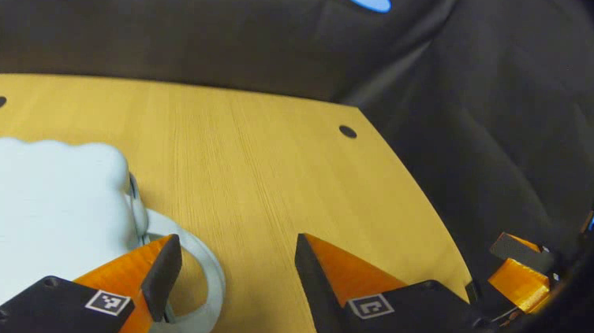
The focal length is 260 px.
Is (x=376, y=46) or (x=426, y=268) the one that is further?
(x=376, y=46)

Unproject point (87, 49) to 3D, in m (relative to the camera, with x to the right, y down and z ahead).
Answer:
(-0.417, -0.268, 0.328)

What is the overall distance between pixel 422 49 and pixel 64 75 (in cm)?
100.9

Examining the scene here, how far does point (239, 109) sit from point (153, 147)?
23.1cm

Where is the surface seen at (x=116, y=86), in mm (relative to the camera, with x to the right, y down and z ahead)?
(-385, -193, 417)

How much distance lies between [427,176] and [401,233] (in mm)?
464

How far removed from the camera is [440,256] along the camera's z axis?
1.549ft

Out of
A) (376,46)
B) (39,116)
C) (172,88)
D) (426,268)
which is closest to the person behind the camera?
(39,116)

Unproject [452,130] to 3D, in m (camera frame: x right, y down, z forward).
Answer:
(0.528, -0.115, 0.723)

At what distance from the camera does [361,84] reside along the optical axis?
71.6 centimetres

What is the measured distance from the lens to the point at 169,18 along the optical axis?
1.175 ft

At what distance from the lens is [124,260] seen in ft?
0.298

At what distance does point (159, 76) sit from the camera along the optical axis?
0.468m

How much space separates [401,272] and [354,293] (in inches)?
15.49

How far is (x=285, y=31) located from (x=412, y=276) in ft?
2.051

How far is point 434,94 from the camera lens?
29.58 inches

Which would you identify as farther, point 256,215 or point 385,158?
point 385,158

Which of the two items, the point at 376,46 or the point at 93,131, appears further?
the point at 376,46

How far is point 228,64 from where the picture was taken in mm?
508

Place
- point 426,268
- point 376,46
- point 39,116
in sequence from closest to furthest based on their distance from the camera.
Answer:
point 39,116 < point 426,268 < point 376,46

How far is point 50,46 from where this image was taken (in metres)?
0.271

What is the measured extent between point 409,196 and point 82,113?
2.414 feet

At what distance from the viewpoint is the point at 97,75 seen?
1.294 feet
